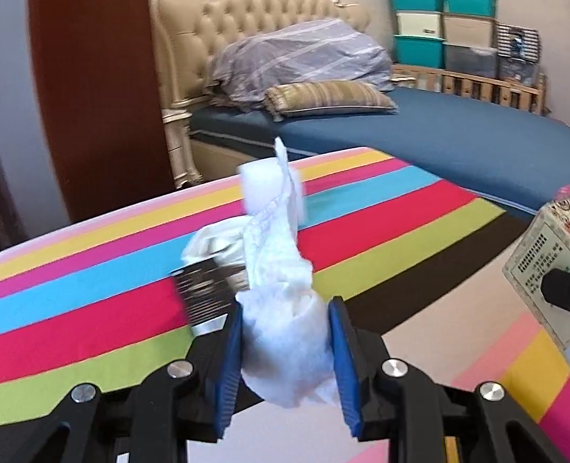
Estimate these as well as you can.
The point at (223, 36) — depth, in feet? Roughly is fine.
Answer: 6 feet
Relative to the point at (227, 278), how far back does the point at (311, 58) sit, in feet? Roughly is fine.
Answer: 5 feet
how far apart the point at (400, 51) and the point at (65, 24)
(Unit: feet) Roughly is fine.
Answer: 12 feet
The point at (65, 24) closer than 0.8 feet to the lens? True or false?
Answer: false
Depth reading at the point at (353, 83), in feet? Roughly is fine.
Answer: 5 feet
